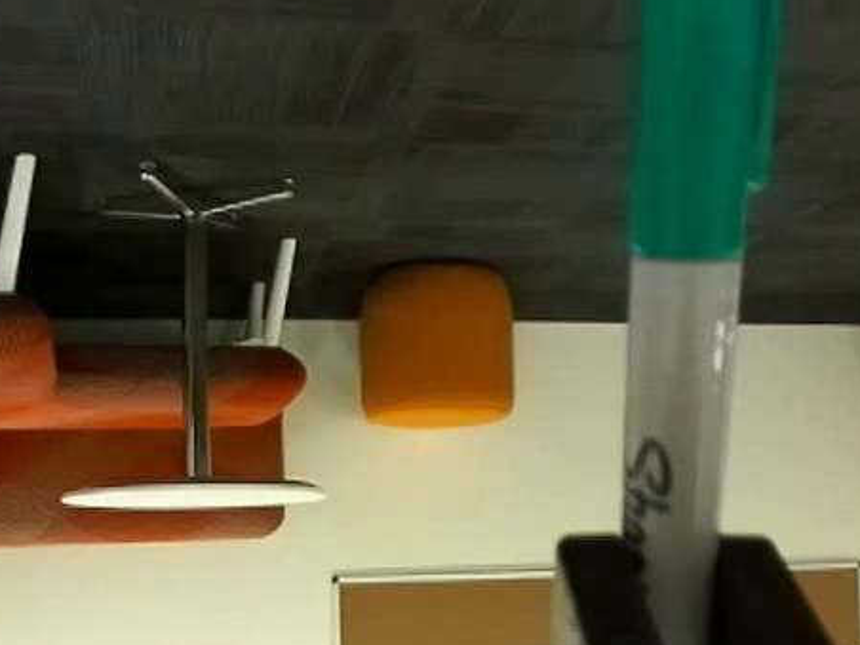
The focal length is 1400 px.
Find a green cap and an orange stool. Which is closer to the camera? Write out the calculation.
Green cap: pixel (706, 84), depth ≈ 14.6 cm
Orange stool: pixel (436, 303), depth ≈ 420.5 cm
Comparison: 14.6 < 420.5
Closer: green cap
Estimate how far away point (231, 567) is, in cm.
437.4
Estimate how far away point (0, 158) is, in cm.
301.0
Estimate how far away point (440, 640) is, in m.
4.511
